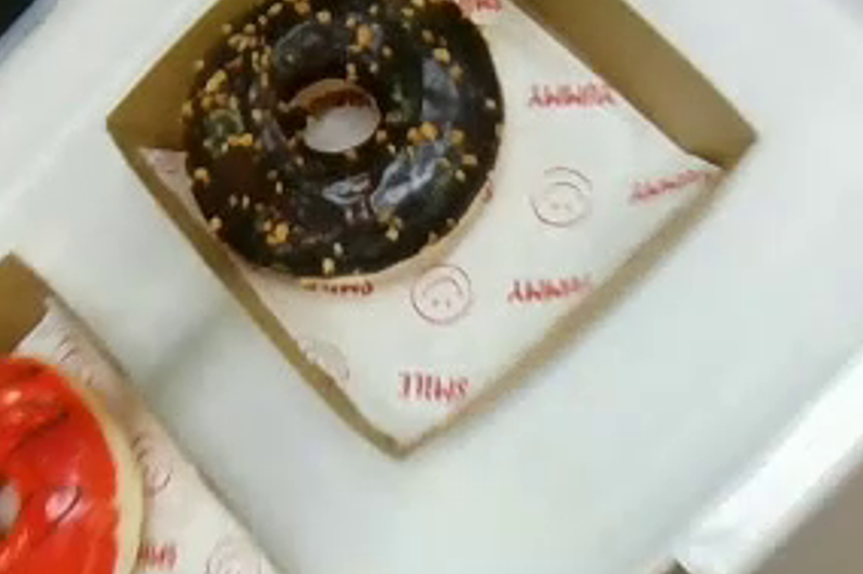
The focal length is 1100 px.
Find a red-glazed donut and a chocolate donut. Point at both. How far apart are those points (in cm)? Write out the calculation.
Red-glazed donut: at (4, 426), depth ≈ 31.0 cm
Chocolate donut: at (299, 208), depth ≈ 29.9 cm
Difference across the image ≈ 10.7 cm
Depth difference = 31.0 - 29.9 = 1.1 cm
Straight-line distance = √(difference across the image² + depth difference²) = √(10.7² + 1.1²) = 10.8 cm
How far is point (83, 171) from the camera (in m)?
0.34
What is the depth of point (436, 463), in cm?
31.2
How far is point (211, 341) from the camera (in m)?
0.33
